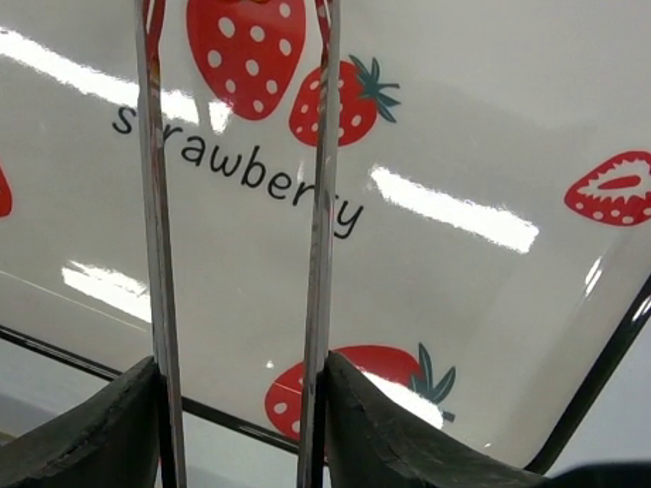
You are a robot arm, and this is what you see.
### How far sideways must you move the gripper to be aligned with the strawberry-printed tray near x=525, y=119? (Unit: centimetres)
right by 11.0 cm

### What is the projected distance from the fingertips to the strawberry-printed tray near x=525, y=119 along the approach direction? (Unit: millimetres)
about 113 mm

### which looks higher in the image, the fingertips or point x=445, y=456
the fingertips

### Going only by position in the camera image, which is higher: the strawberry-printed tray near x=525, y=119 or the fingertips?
the strawberry-printed tray near x=525, y=119

